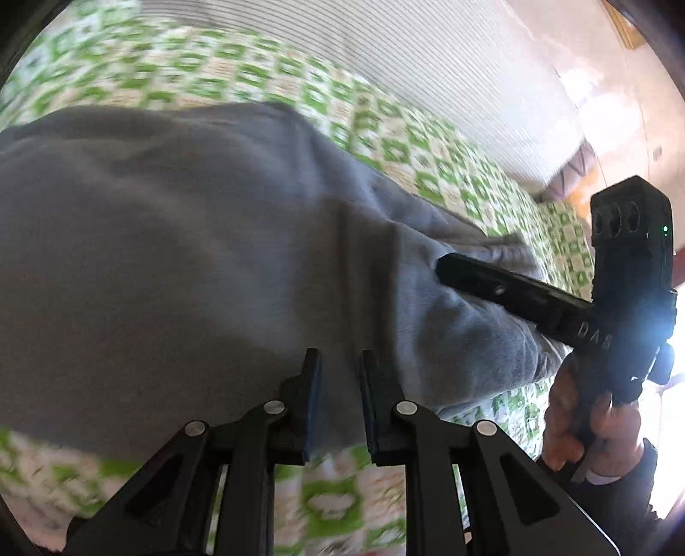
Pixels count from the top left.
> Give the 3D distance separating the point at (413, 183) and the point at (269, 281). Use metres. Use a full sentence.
A straight line from the point at (413, 183) to the point at (269, 281) would be 0.232 m long.
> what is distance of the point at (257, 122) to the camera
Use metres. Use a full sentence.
The photo places the point at (257, 122) at a depth of 0.162 m.
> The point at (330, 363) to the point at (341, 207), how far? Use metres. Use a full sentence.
The distance separating the point at (330, 363) and the point at (341, 207) is roughly 0.104 m.
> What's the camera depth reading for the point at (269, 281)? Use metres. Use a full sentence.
The point at (269, 281) has a depth from the camera of 0.140 m.
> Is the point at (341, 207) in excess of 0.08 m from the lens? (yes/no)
Yes
